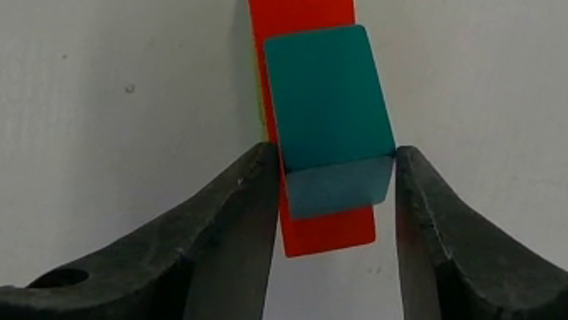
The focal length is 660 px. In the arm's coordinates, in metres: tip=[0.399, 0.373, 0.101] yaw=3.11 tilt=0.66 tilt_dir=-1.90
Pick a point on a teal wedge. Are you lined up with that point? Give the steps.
Teal wedge: pixel (324, 98)
Spot straight below the gripper: (334, 160)
Offset right in the image ≈ -0.001 m
Offset up in the image ≈ 0.012 m
Image right, in the arm's axes = (cos(yaw), sin(yaw)) = (cos(3.11), sin(3.11)) = (-1.000, 0.032)
Image up, in the arm's axes = (-sin(yaw), cos(yaw)) = (-0.032, -1.000)
Move = offset right × image right + offset up × image up = -0.001 × (-1.000, 0.032) + 0.012 × (-0.032, -1.000) = (0.001, -0.012) m
Target = tip + move = (0.399, 0.373) + (0.001, -0.012) = (0.400, 0.361) m
Distance to move = √(0.001² + (-0.012)²) = 0.012 m
Lined up (within 0.02 m)? 0.012 < 0.02, so yes
